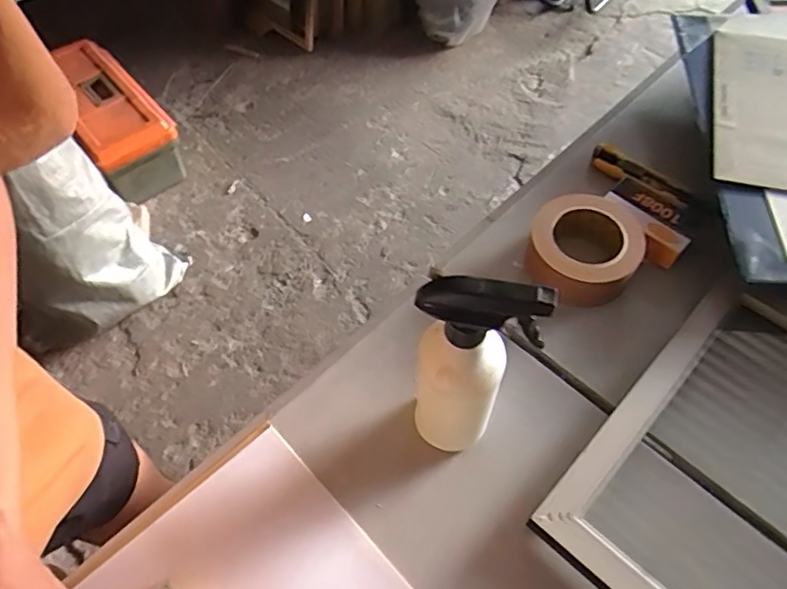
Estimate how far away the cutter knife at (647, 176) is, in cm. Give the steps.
Opposite edges: (593, 151), (687, 207)
Real size across the line of sight ≈ 13.3 cm
Size in pixels = sqrt((687 - 593)^2 + (207 - 151)^2) = 109 px
Focal length ≈ 600 px
Distance from the camera = focal length * real size / size in pixels = 600 * 13.3 / 109 = 73.2 cm
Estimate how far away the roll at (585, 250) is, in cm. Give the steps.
Opposite edges: (525, 250), (646, 250)
Real size across the line of sight ≈ 12.8 cm
Size in pixels = 646 - 525 = 121 px
Distance from the camera = focal length * real size / size in pixels = 600 * 12.8 / 121 = 63.5 cm
